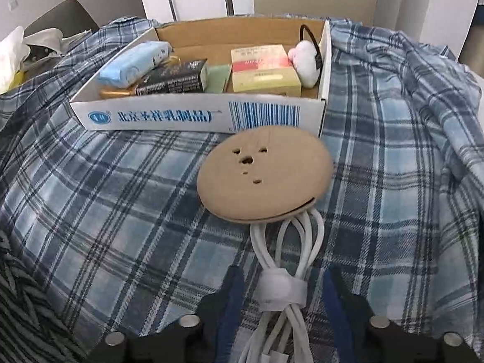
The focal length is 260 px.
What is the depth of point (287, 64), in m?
0.205
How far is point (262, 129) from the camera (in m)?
0.167
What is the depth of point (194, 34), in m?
0.272
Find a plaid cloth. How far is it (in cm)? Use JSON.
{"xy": [104, 217], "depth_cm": 15.5}
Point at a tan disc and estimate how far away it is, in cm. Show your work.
Location: (265, 175)
Opposite edges: (197, 187), (332, 162)
Size in pixels = √((332 − 197)² + (187 − 162)²) = 137 px
Physical size ≈ 7.9 cm
Distance from the camera = focal length × physical size / size in pixels = 260 × 7.9 / 137 = 15.0 cm
